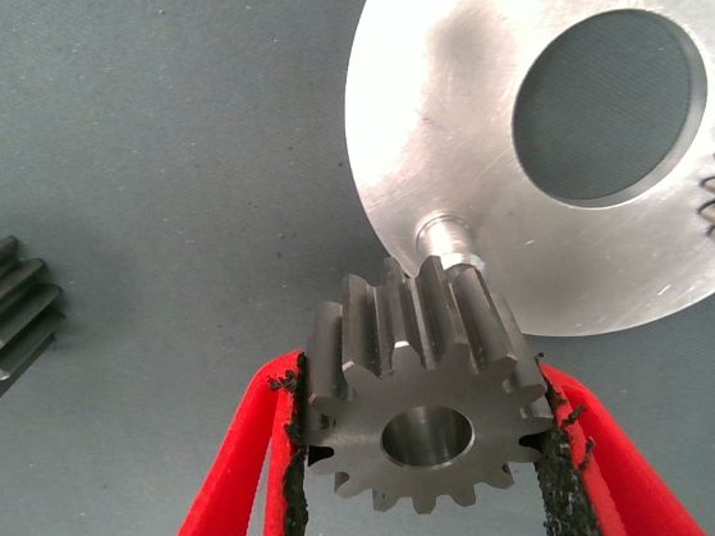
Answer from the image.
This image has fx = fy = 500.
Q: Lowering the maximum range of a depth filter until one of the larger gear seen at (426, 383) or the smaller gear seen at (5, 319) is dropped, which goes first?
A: the smaller gear
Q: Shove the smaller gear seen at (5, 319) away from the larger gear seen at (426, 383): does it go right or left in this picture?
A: left
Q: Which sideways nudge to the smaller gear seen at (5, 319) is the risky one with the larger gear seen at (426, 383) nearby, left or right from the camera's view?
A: right
